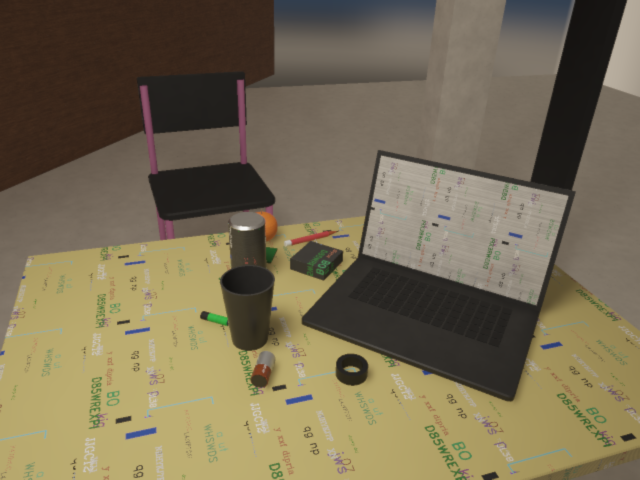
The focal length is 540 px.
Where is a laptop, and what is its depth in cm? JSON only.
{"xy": [448, 271], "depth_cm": 99.0}
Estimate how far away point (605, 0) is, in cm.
180.9
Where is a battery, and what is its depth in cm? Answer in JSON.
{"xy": [263, 369], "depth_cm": 76.6}
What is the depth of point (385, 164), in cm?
100.8
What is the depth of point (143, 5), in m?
3.78
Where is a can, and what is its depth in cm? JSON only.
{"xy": [247, 239], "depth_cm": 93.8}
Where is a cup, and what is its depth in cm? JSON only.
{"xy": [248, 308], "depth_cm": 78.4}
